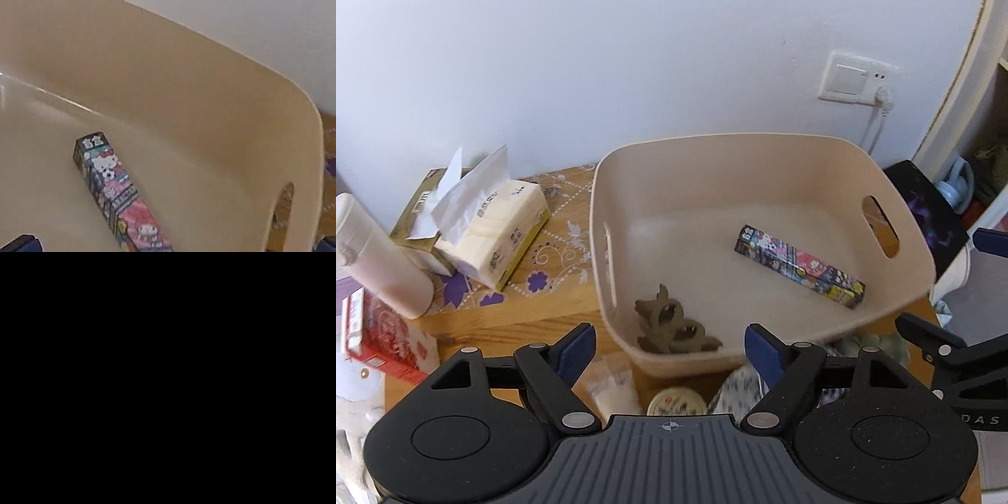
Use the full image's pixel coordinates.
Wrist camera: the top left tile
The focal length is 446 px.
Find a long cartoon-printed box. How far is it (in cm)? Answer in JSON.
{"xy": [138, 223], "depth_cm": 30.7}
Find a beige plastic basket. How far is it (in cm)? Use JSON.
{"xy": [82, 6], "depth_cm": 32.0}
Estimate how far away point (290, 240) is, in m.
0.25
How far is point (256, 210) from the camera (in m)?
0.34
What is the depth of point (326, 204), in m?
0.41
